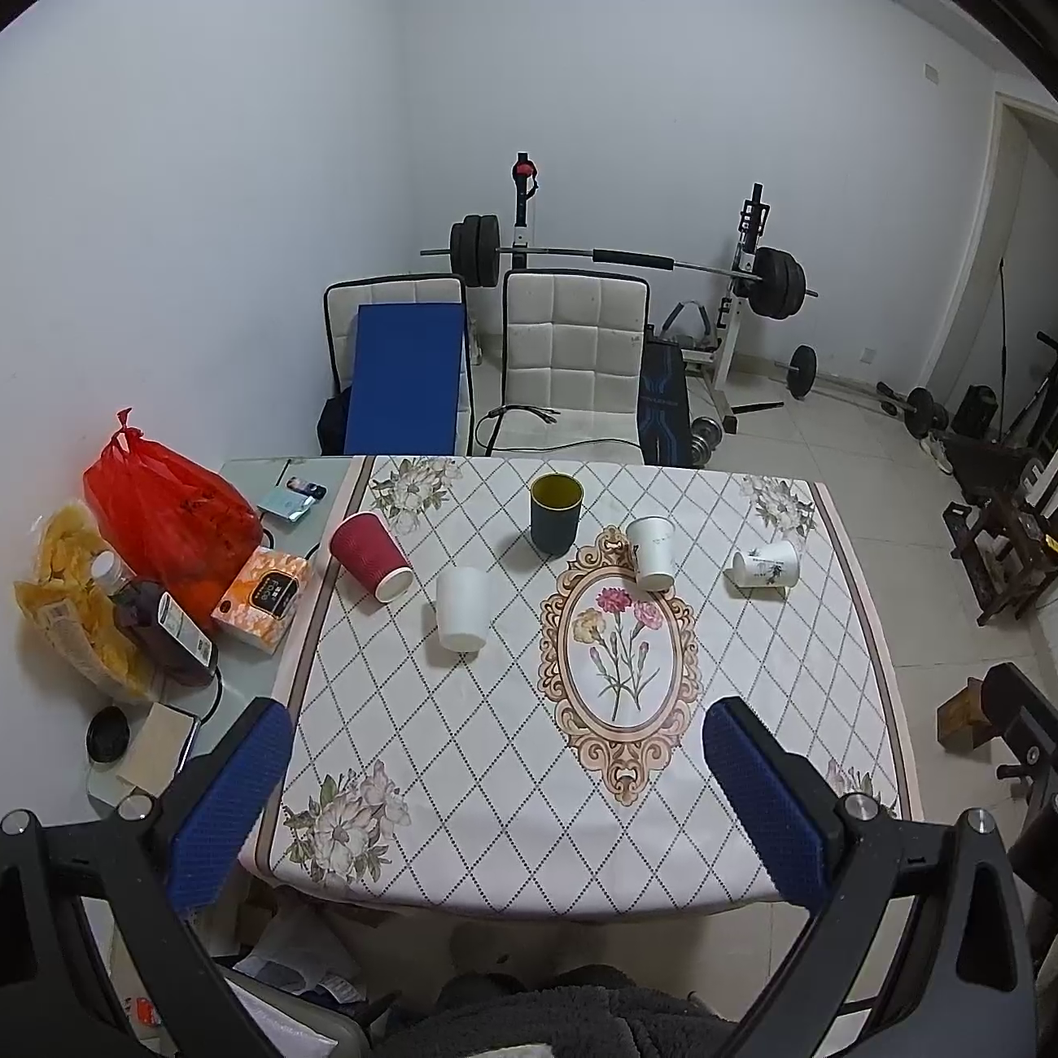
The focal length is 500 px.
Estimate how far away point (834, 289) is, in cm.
202.3
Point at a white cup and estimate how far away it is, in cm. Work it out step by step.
Location: (461, 585)
Edge pixels: (462, 567), (462, 653)
Span in pixels = 653 - 567 = 86 px
Physical span ≈ 11.2 cm
Depth = focal length × physical span / span in pixels = 500 × 11.2 / 86 = 65.1 cm
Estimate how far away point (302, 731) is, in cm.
58.5
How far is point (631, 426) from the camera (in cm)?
145.5
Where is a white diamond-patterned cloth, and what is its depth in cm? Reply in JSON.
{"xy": [435, 784], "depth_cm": 54.5}
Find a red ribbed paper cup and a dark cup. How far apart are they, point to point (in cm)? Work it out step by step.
Red ribbed paper cup: at (367, 548), depth ≈ 68.4 cm
Dark cup: at (557, 494), depth ≈ 72.2 cm
Difference across the image ≈ 28.1 cm
Depth difference = 72.2 - 68.4 = 3.8 cm
Distance = √(difference across the image² + depth difference²) = √(28.1² + 3.8²) = 28.4 cm
